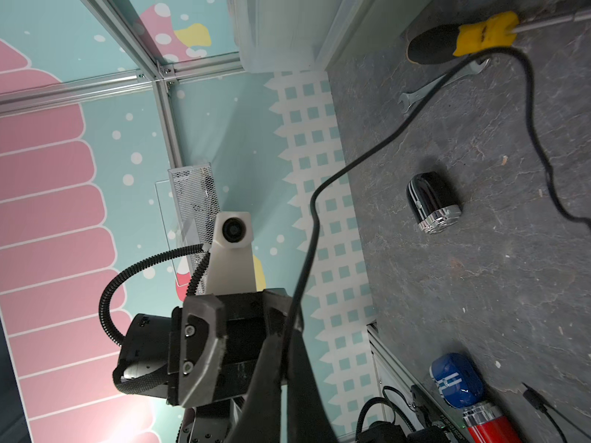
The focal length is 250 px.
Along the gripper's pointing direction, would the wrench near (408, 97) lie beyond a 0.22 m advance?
Yes.
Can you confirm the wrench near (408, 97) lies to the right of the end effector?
Yes.
